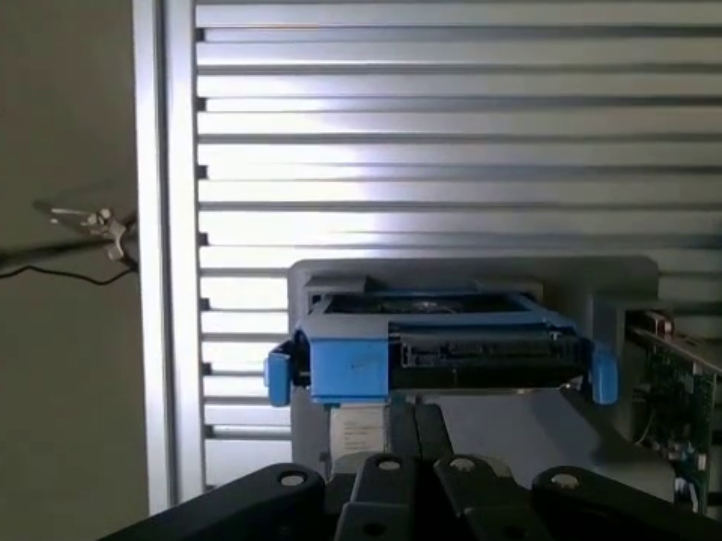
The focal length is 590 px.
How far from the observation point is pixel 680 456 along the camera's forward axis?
0.286 metres

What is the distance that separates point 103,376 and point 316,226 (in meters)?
1.104

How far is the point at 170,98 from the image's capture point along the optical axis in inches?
13.91

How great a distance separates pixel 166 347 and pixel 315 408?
0.100m

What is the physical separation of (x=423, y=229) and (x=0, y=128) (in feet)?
4.140

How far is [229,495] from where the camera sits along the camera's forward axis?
0.322ft

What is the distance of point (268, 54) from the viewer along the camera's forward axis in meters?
0.345

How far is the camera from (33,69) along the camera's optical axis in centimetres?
125.0

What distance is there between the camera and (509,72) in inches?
13.33

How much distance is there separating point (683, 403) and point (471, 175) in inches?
6.44

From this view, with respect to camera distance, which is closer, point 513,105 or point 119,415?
point 513,105

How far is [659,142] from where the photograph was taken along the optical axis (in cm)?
33.9

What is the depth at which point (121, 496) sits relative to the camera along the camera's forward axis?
1.312 meters

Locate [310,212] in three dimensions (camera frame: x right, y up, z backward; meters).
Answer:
(-0.030, 0.035, -0.353)

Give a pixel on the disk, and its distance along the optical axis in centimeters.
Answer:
(433, 353), 20.0 centimeters

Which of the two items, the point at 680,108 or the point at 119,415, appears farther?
the point at 119,415

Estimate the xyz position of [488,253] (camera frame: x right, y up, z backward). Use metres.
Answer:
(0.075, 0.010, -0.351)

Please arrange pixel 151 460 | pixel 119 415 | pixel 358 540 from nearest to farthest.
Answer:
pixel 358 540 → pixel 151 460 → pixel 119 415
